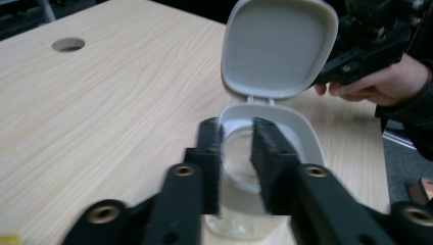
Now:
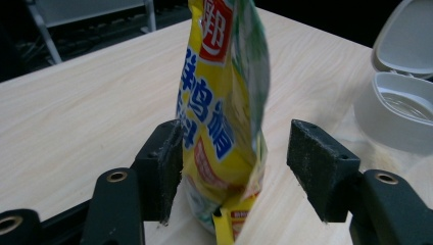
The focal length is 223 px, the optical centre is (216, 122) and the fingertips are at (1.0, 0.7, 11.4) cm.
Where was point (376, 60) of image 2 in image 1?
[226, 85]
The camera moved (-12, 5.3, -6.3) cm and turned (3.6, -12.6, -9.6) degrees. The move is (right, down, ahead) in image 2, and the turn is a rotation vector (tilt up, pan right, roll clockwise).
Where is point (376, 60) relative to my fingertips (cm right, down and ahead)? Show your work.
In image 1: (226, 85)
Lens distortion: small
With the camera's turn undone = (226, 85) rotated by (-3.6, 12.6, 9.6) degrees = (281, 105)
Parallax in x = 281 - 376 = -95 px
Pixels from centre = 281 - 216 = 65 px
Depth = (focal length * move right - pixels from centre * move ahead) / parallax = (223 * (-12) - 65 * (-6.3)) / (-95) = (-2676 - (-409.5)) / (-95) = -2266.5 / (-95) = 23.9 cm
Right of the camera: about 17.4 cm
Down from the camera: about -6.7 cm
Offset = (right, down, depth) - fingertips = (17.4, -6.7, 23.9) - (1.0, 0.7, 11.4) = (16.4, -7.4, 12.5) cm
Between the fingers? no
